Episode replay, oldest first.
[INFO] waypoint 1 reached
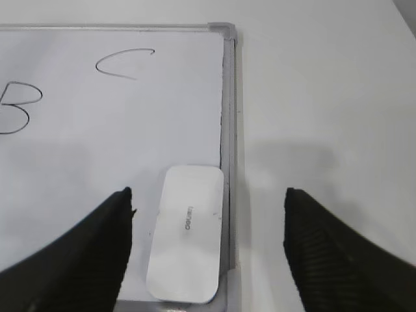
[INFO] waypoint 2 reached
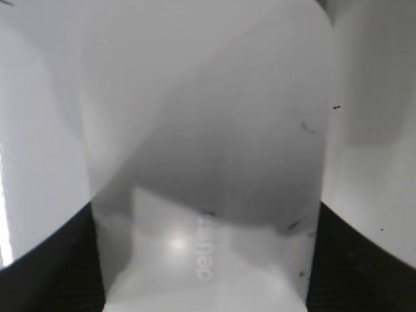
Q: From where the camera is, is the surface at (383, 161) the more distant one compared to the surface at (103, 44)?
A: Yes
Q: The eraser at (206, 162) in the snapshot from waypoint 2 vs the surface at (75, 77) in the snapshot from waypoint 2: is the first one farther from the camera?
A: No
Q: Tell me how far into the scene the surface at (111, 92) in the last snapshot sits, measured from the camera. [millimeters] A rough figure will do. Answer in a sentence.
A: I'd estimate 88 mm.
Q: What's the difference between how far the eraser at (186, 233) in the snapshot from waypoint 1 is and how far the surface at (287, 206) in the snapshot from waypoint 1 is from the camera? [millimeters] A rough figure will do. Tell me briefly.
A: 182 mm behind.
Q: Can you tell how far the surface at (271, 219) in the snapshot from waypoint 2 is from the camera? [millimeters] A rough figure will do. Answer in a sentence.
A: It's about 99 mm away.
